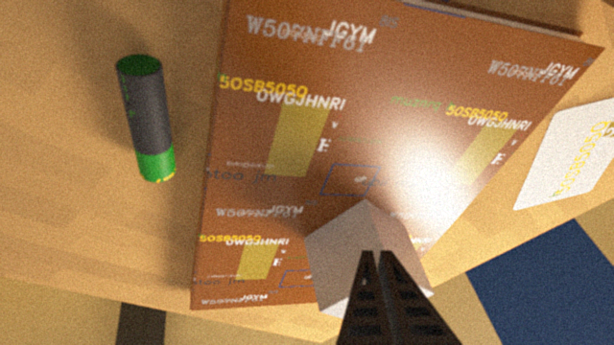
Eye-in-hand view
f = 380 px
deeper object, the surface at (590, 195) vs the card @ (570, 153): the surface at (590, 195)
the surface at (152, 11) depth value: 11.9 centimeters
measured depth of the cube @ (344, 250): 18.3 centimeters
